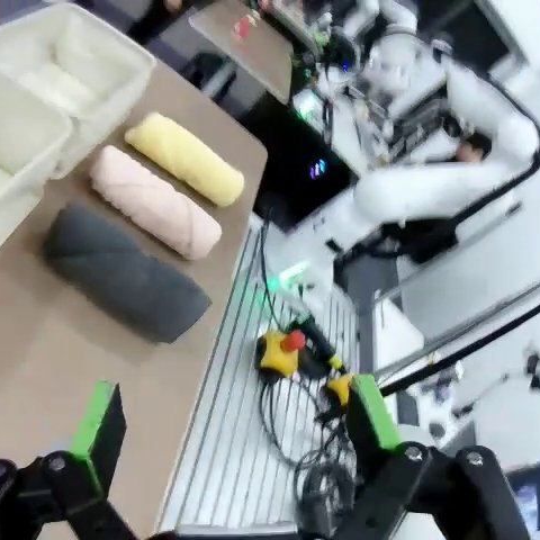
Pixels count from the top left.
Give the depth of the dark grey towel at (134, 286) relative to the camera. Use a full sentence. Seen from the camera, the dark grey towel at (134, 286) lies at a depth of 46.8 centimetres.
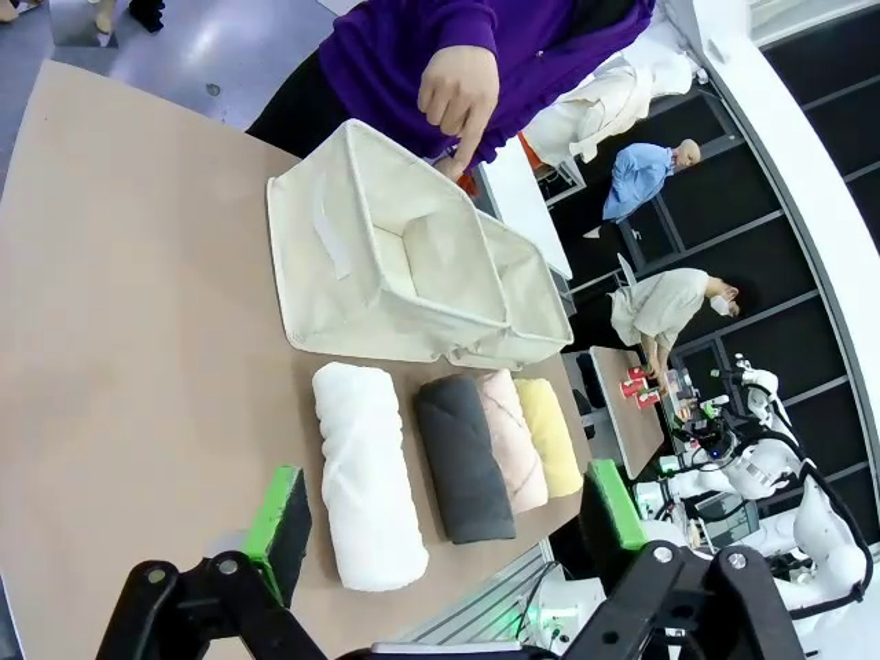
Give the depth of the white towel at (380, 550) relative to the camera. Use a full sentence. Seen from the camera, the white towel at (380, 550) lies at a depth of 40.4 centimetres.
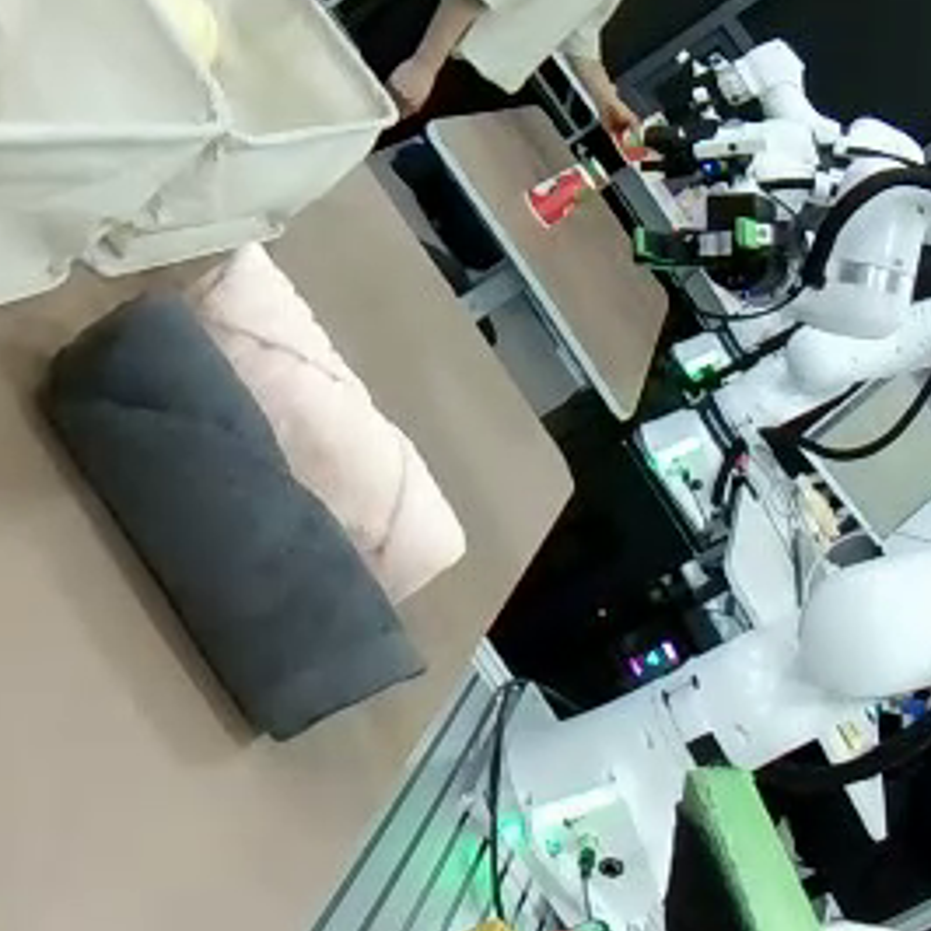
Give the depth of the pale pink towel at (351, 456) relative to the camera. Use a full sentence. Seen from the camera, the pale pink towel at (351, 456) lies at a depth of 69.1 centimetres.
